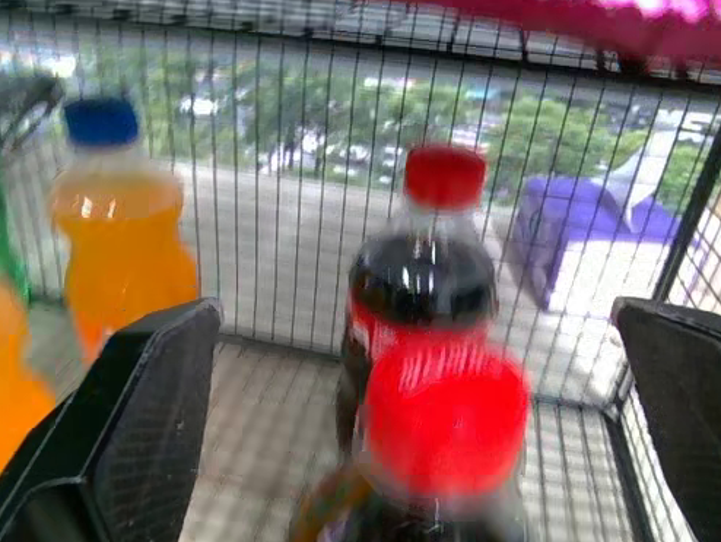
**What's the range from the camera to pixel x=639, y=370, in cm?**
9.9 centimeters

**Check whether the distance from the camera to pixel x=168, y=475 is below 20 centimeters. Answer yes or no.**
yes

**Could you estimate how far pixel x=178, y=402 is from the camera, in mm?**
78 millimeters

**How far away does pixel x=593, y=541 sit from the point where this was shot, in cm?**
26.9 centimeters

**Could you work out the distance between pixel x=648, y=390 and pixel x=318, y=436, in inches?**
8.9 inches

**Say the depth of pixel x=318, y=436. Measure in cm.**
30.1 centimeters

